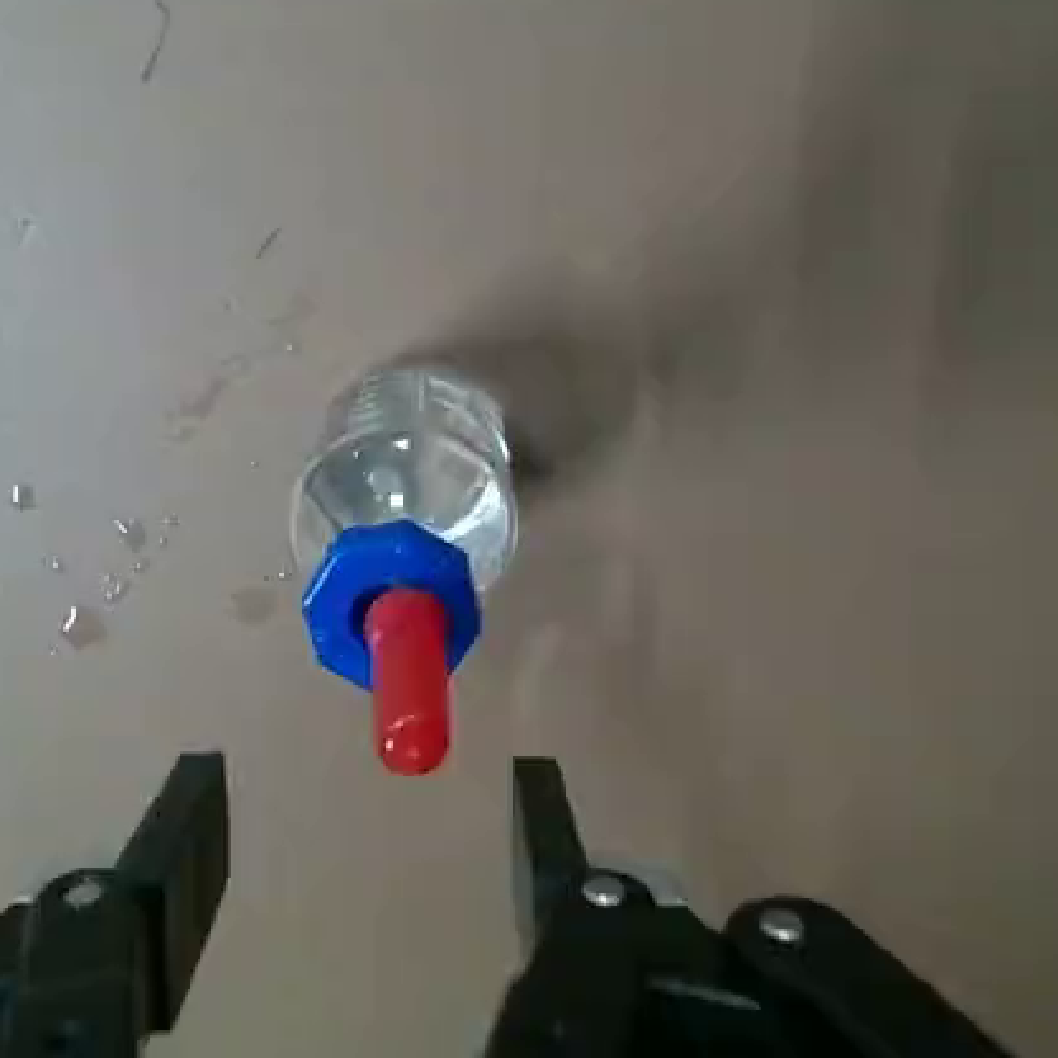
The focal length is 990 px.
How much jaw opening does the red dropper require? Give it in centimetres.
1.3 centimetres.
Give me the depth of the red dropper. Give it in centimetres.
18.4 centimetres.
